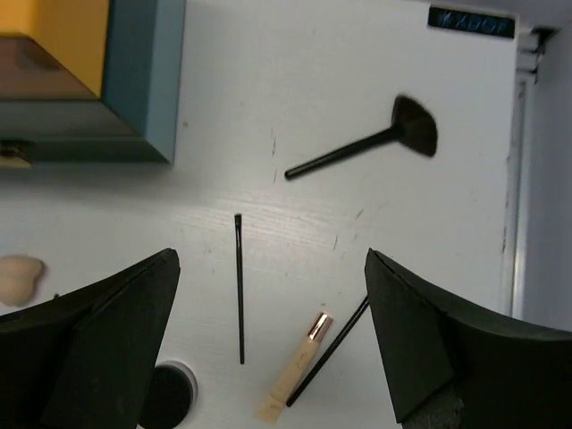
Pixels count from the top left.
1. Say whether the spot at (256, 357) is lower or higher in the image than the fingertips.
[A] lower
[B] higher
A
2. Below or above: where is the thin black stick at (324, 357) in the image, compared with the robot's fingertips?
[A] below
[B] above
A
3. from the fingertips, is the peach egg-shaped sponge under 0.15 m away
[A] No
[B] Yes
A
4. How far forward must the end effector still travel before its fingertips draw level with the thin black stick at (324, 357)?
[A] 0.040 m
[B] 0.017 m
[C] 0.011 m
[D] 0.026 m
A
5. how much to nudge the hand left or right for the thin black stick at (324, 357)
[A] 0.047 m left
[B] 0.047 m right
B
